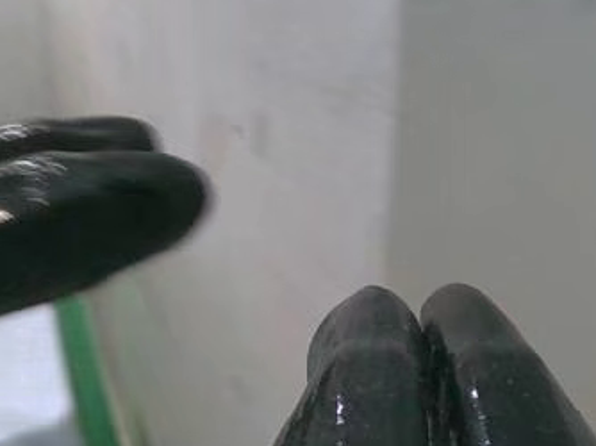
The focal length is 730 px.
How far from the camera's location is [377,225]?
0.259 metres

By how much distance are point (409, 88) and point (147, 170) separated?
0.347ft

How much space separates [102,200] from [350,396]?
83mm

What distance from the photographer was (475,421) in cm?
6.5

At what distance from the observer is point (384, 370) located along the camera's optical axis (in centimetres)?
7.1

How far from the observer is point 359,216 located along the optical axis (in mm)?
274

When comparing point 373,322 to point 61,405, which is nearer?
point 373,322

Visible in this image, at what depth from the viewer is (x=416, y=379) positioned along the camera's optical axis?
0.071 m

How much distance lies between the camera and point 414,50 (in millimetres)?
217

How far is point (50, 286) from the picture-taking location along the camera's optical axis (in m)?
0.138

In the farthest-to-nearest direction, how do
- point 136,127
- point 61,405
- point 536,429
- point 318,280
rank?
1. point 61,405
2. point 318,280
3. point 136,127
4. point 536,429

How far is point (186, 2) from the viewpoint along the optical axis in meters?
0.501

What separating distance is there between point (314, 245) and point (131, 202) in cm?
18.8

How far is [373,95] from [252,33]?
0.144 meters

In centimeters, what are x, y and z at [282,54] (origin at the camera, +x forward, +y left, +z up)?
(33.5, 0.7, 7.5)

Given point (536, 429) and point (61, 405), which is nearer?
point (536, 429)

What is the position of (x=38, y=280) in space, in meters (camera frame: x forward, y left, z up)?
(0.136, 0.047, -0.011)

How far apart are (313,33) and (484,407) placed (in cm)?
24.7

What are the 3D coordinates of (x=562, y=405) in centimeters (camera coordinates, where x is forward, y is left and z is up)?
(6.7, -2.6, -1.8)

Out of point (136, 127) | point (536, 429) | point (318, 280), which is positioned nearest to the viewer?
point (536, 429)

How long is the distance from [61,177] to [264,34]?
0.238 m

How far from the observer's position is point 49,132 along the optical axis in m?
0.171
